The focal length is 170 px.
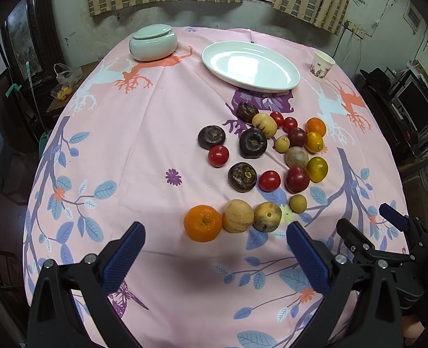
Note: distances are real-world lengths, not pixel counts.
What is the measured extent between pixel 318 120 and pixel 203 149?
0.237 meters

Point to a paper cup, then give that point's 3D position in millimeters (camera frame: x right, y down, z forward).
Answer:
(322, 64), at (320, -324, 361)

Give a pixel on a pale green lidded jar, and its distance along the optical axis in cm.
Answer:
(152, 43), 32.6 cm

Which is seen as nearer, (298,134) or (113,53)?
(298,134)

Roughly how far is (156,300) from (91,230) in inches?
5.36

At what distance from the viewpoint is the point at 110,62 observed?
1.175ft

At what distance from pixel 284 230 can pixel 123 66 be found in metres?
0.531

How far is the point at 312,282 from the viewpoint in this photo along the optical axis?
6.8cm

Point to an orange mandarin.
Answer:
(203,223)

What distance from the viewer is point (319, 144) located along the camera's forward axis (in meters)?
0.266

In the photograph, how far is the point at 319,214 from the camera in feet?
0.795

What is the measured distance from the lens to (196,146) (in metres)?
0.274

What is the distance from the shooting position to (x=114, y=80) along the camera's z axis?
326mm

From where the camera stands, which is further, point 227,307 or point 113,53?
point 113,53

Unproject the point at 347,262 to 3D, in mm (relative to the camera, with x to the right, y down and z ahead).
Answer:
(65, 43, 58)

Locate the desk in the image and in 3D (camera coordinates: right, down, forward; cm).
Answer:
(148, 140), at (-10.8, -5.4, 26.7)

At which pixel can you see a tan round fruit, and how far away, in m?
(238, 216), 0.198 m

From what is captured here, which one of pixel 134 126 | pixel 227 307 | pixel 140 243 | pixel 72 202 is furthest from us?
pixel 134 126

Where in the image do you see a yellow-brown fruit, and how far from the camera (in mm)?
[267, 216], 212 mm

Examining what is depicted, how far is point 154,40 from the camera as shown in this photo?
0.322 metres

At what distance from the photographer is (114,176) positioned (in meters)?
0.235

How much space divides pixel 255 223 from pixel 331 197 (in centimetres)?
16.3

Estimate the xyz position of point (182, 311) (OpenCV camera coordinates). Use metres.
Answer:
(-0.041, 0.178, 0.170)
